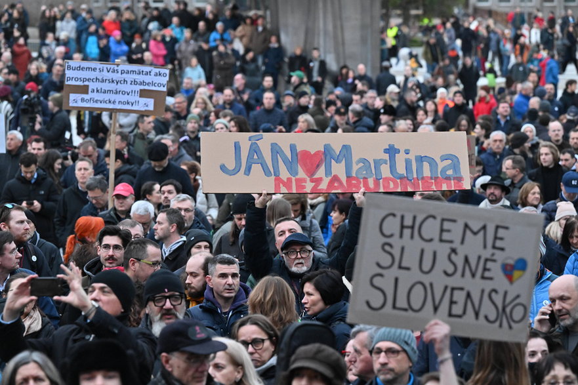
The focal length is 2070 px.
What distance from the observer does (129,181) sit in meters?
22.9

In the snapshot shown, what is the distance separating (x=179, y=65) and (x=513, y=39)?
1891 centimetres

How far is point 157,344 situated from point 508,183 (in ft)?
40.0

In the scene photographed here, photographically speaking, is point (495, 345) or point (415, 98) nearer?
point (495, 345)

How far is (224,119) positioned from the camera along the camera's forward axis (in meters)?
28.2

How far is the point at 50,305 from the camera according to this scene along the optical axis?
13.8 meters

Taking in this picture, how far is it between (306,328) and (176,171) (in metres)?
11.7

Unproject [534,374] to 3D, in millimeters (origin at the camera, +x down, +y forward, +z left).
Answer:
(998, 11379, -1348)

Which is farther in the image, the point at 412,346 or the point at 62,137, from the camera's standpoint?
the point at 62,137

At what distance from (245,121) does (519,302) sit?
17609 millimetres

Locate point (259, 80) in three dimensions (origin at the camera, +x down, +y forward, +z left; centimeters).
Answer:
(-249, 4596, 66)

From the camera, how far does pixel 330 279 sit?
12.8 metres

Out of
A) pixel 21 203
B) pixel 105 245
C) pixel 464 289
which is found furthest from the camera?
pixel 21 203

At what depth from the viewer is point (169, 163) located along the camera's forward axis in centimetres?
2192

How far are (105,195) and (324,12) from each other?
3159 centimetres

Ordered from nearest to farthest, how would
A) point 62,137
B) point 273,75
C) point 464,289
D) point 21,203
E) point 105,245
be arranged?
point 464,289 < point 105,245 < point 21,203 < point 62,137 < point 273,75

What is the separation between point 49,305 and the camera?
13816 mm

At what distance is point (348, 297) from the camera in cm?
1437

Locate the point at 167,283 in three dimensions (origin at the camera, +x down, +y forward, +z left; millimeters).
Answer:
(509, 11648, 683)

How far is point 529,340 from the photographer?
38.6ft

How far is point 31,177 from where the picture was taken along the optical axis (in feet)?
72.0

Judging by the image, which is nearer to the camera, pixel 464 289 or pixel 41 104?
pixel 464 289

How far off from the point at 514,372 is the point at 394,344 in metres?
0.60
